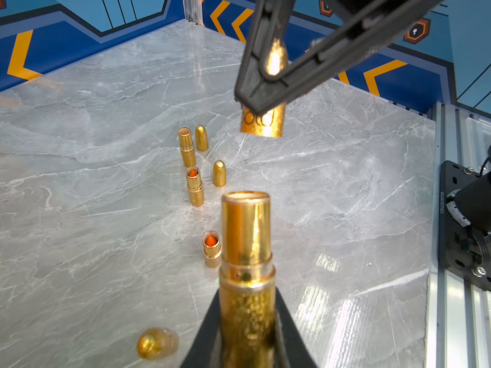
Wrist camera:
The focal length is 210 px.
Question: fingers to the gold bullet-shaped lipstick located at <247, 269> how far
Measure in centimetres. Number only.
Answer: 4.1

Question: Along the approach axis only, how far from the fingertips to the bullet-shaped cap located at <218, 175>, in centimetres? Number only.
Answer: 19.2

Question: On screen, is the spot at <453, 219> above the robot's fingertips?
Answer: yes

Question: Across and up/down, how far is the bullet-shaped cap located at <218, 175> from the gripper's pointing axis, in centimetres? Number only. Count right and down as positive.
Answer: (-4.0, 3.4)

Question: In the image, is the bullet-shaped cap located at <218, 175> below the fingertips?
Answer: no

